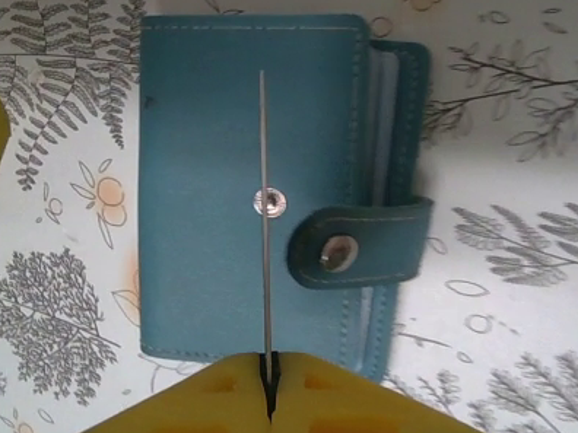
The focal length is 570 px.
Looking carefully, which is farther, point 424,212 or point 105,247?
point 105,247

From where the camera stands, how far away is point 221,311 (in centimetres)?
17.6

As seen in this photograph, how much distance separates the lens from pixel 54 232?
8.12 inches

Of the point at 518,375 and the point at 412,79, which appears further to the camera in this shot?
the point at 518,375

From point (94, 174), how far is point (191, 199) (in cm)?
4.9

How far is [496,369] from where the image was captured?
17.4cm

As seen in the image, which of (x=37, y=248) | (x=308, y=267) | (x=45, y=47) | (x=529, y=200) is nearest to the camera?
(x=308, y=267)

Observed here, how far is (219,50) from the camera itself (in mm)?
153

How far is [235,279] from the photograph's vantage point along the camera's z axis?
173 millimetres

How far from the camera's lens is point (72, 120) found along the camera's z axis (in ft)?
0.630

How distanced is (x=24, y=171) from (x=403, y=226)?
14.0 cm

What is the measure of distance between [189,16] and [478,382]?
136mm

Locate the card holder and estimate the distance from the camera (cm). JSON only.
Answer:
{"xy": [200, 254], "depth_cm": 17.2}

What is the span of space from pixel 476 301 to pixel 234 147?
0.271 ft

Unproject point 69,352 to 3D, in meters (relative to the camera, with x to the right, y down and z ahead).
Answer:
(-0.084, 0.052, 0.218)

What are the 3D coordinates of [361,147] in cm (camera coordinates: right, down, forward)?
(1.9, -1.9, 15.4)

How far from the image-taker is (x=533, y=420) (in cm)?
17.5

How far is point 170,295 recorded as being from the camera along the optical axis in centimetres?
17.7

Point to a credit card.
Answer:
[263, 131]
